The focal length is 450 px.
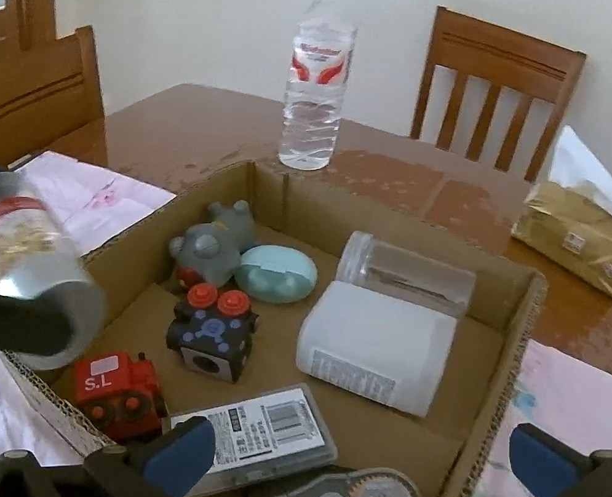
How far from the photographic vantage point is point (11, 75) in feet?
1.695

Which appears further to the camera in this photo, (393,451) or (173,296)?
(173,296)

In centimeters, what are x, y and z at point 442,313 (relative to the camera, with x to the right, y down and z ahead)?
(8.5, 4.0, 27.6)

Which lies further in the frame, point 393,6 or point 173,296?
point 393,6

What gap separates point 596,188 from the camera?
361 mm

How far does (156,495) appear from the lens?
0.069 m

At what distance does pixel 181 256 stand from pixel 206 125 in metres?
0.344

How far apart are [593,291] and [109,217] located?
0.476m

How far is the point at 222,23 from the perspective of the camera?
1.358 meters

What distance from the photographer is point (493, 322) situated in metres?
0.318

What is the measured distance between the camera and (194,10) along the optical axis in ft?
4.514

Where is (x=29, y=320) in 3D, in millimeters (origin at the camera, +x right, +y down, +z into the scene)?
(-85, 18, 119)

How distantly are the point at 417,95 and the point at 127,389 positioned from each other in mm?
1079

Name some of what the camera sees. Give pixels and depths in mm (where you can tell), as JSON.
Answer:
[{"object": "black cube", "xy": [210, 333], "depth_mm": 257}, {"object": "red toy", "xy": [118, 390], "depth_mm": 226}, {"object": "clear jar", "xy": [403, 272]}, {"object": "tissue pack", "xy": [583, 234], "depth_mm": 382}, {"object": "teal case", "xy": [275, 274], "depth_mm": 317}, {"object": "flat case", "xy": [262, 437], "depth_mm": 219}]

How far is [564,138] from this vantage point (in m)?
0.388

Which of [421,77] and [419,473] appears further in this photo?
[421,77]

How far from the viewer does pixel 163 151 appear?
1.747 feet

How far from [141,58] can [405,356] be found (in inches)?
67.49
